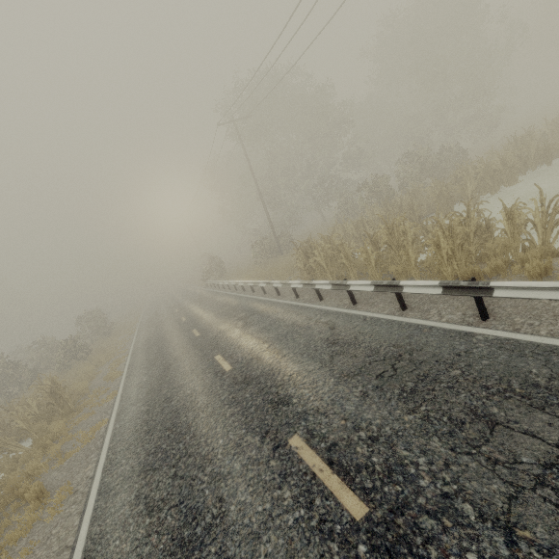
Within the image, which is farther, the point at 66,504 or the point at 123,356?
the point at 123,356

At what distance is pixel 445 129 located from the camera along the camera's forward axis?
34237 mm

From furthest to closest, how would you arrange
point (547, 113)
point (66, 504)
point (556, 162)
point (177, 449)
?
point (547, 113) > point (556, 162) > point (66, 504) > point (177, 449)

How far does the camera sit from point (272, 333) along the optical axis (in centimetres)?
976

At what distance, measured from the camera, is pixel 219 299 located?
21292mm

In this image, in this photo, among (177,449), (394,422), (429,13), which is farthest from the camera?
(429,13)

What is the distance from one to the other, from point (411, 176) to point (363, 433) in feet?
73.5

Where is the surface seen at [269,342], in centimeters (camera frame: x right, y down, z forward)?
(-30, 190, 914)

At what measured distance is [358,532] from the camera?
3.05 metres

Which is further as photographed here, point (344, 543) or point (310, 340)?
point (310, 340)

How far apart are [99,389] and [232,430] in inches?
450

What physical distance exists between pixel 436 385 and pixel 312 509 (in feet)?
8.01

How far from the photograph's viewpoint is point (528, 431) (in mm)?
3259

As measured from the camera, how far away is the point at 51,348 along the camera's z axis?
28.6 meters

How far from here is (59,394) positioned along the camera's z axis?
42.4 feet

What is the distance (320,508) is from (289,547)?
0.50 metres

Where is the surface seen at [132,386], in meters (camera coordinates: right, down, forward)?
(-5.59, 4.11, 11.62)

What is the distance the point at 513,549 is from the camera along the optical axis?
7.89 ft

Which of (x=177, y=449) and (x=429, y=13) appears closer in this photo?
(x=177, y=449)

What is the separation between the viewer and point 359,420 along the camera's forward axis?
4490mm

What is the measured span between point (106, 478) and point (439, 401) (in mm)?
6788

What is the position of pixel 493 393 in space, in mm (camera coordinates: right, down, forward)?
(2762, 1479, 3924)
